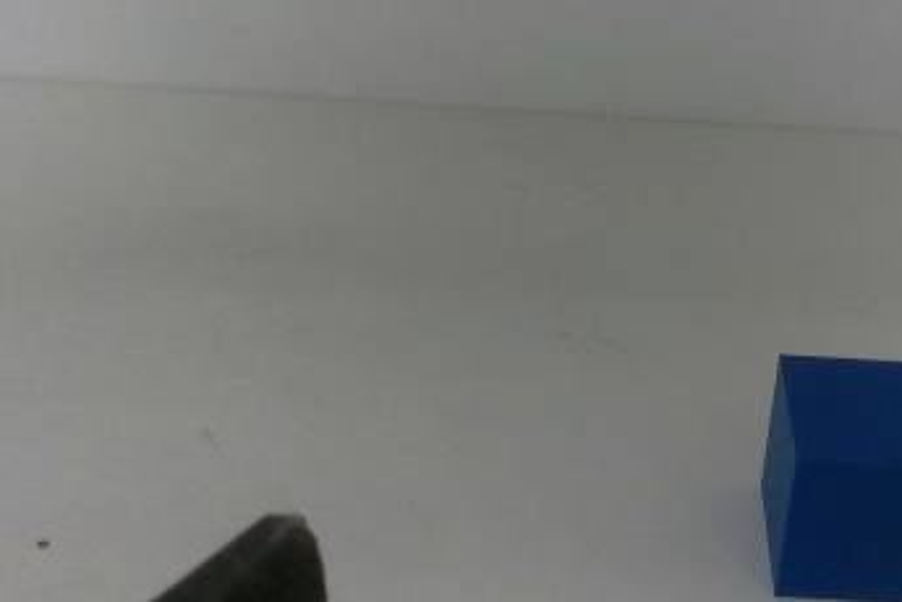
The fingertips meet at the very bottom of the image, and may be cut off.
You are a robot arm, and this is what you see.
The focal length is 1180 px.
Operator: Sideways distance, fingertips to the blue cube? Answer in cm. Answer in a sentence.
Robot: The TCP must translate sideways to align with the blue cube, by 5.6cm to the right.
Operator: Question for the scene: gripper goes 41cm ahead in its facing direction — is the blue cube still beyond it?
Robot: No
